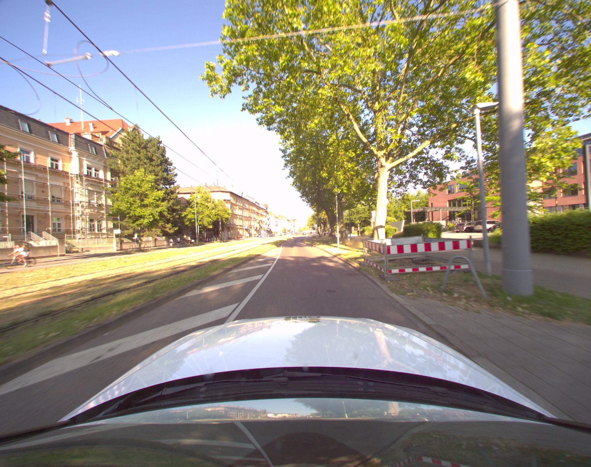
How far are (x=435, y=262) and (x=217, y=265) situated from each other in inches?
386

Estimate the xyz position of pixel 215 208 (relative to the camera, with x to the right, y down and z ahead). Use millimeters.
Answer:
(-25040, -6850, 65429)

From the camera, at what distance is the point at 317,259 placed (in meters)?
13.2

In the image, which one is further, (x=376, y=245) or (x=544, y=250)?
(x=544, y=250)

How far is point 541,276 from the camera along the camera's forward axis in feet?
18.8

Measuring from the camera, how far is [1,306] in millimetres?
5488

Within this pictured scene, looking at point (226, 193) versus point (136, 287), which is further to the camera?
point (226, 193)

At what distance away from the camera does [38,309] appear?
511 centimetres

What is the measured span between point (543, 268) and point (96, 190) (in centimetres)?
5118

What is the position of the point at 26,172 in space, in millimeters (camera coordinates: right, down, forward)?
(-35069, -7563, 28364)

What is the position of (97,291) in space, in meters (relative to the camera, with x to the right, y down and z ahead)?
(-6.06, 1.76, 6.63)

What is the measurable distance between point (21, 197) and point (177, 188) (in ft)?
65.1

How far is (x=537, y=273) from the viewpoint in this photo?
615cm

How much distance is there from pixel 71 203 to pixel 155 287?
1555 inches

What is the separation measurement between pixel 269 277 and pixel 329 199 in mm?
28749

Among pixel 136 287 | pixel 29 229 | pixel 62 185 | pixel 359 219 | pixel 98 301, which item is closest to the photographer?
pixel 98 301

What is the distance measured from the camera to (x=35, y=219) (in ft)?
95.5

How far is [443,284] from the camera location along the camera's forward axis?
16.9 feet

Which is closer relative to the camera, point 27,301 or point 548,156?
point 27,301

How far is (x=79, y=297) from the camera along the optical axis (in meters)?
6.06

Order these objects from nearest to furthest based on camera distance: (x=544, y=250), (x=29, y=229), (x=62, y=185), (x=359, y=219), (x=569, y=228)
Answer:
(x=569, y=228)
(x=544, y=250)
(x=29, y=229)
(x=62, y=185)
(x=359, y=219)

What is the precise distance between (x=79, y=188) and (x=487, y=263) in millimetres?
48181

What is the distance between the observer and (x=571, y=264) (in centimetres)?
688
